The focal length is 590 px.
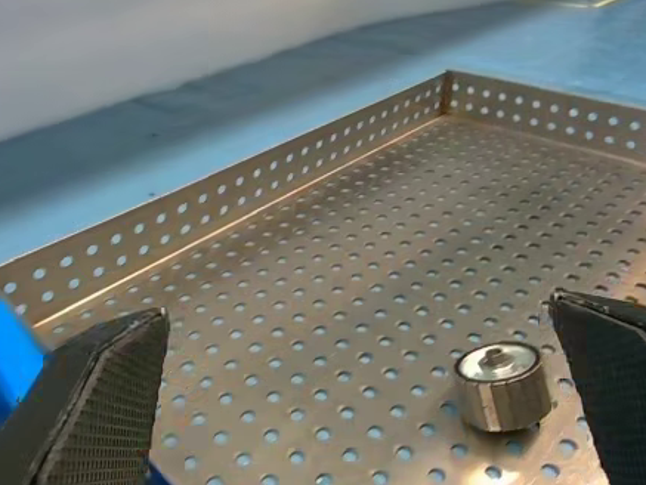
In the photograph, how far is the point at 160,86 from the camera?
23.15 inches

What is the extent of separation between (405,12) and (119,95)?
42.3 centimetres

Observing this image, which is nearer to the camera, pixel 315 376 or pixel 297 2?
pixel 315 376

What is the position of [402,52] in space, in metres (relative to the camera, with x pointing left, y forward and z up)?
(-0.093, 0.675, 0.220)

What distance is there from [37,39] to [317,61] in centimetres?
29.3

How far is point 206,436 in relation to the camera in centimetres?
24.1

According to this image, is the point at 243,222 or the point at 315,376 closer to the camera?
the point at 315,376

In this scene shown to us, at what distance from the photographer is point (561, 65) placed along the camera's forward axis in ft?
2.025

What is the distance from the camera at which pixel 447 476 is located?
0.731 feet

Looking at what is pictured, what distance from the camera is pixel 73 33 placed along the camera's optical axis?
50.7 centimetres

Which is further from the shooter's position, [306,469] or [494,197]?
[494,197]

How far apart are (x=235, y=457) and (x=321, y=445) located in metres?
0.035

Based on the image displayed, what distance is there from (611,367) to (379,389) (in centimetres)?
18.0

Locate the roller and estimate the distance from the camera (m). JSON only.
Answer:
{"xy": [501, 385], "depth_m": 0.226}

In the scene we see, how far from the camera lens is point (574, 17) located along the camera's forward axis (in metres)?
0.787

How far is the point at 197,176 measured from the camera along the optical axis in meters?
0.436

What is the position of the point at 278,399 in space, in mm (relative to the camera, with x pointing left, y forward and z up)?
(20, 258, -71)

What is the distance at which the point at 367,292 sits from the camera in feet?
1.043
